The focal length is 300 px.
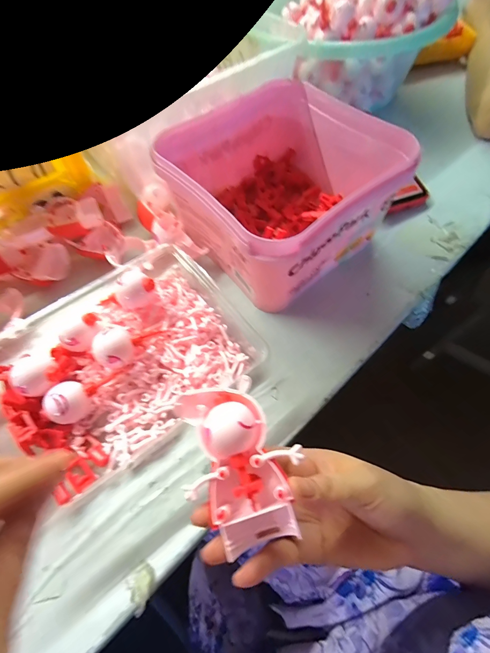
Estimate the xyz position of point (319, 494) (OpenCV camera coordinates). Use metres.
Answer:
(0.043, 0.097, 0.174)

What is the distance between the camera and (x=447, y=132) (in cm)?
44.1

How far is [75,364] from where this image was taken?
11.12 inches

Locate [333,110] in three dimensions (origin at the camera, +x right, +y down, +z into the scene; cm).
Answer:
(9.4, -22.9, 32.1)

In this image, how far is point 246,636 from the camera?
1.195 feet

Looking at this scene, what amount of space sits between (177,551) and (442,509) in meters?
0.199

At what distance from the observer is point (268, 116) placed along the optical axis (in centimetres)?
36.0

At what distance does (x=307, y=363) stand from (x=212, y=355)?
0.093 m

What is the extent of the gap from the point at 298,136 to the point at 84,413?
0.384 meters

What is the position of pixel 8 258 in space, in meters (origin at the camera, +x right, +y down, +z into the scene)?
(-0.261, -0.075, 0.333)

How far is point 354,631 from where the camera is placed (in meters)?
0.276

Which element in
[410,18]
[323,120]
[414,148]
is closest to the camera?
[414,148]

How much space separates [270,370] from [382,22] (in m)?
0.472

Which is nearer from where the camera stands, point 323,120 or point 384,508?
point 384,508

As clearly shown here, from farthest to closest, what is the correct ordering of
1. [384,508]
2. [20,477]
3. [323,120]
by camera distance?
[323,120] > [384,508] > [20,477]

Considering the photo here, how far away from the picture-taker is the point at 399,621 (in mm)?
267

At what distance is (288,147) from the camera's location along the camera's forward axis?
39.2 cm

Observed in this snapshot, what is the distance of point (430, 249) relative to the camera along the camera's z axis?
35.1 centimetres

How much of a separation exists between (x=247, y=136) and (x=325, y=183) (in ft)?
0.355

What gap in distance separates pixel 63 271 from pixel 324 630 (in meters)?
0.470

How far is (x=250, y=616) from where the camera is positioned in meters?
0.381

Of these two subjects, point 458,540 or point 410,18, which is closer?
point 458,540

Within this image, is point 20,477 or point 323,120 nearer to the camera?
point 20,477
